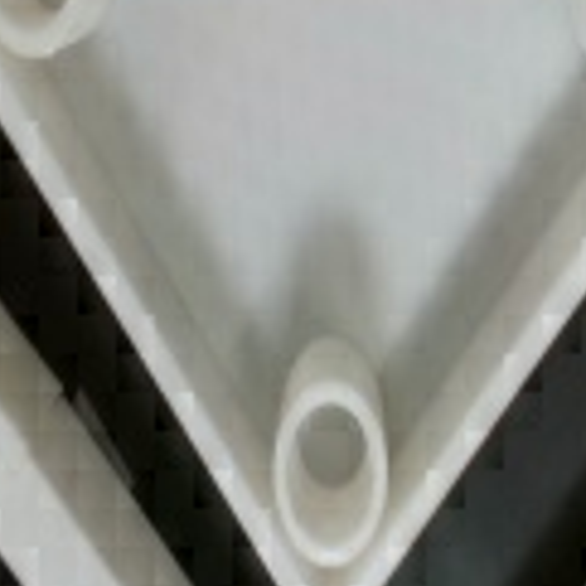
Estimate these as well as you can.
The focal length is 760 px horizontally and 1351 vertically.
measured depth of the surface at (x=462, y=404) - 21.9cm
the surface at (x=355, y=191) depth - 23.1cm
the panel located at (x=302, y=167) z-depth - 23.1cm
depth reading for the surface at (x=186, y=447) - 24.8cm
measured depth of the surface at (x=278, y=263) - 23.6cm
